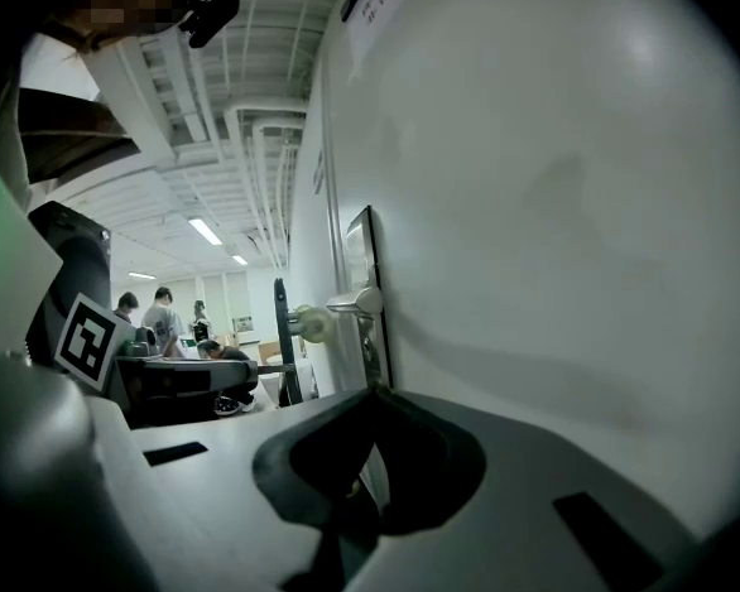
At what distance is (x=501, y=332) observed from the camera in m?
0.11

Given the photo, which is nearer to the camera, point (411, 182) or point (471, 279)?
point (471, 279)

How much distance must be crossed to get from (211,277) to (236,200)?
11.702ft

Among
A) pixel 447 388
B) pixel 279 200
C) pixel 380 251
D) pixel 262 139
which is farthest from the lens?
pixel 279 200

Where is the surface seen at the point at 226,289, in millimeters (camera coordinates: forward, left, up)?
(4352, 3742, 151)

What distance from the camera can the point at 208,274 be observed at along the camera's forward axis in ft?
14.04

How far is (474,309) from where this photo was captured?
126mm

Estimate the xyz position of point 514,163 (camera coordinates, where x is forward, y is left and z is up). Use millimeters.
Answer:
(78, -81, 75)

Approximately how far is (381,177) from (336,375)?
29.95 inches

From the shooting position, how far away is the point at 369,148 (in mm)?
222

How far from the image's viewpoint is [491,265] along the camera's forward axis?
10.8 cm

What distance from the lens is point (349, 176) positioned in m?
0.30

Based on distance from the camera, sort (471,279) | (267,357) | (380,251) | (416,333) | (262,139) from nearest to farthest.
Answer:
(471,279) → (416,333) → (380,251) → (262,139) → (267,357)

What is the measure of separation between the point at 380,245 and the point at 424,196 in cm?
9.4

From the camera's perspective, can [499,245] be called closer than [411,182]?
Yes

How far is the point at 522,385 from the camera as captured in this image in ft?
0.31

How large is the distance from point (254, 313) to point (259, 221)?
2.94 m

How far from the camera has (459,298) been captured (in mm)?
137

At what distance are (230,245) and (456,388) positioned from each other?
14.118 feet

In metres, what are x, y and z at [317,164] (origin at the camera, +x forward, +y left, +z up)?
(0.602, 0.195, 0.477)

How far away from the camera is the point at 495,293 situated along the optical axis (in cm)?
10.8

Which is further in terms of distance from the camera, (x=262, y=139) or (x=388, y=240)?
(x=262, y=139)

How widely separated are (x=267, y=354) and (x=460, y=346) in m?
3.46
